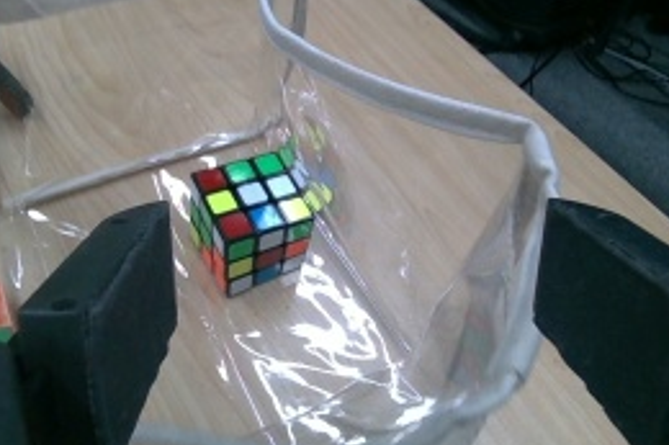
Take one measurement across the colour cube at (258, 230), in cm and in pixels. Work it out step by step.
True size: about 7.4 cm
Opposite edges: (231, 163), (277, 275)
Apparent size = sqrt((277 - 231)^2 + (275 - 163)^2) = 121 px
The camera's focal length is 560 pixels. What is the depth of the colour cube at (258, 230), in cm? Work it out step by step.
Distance from the camera = focal length * true size / apparent size = 560 * 7.4 / 121 = 34.2 cm
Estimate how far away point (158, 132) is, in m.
0.421
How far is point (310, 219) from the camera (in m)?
0.320
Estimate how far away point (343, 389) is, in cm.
31.5
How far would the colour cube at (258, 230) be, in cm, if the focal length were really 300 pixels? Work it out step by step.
Distance from the camera = focal length * true size / apparent size = 300 * 7.4 / 121 = 18.3 cm
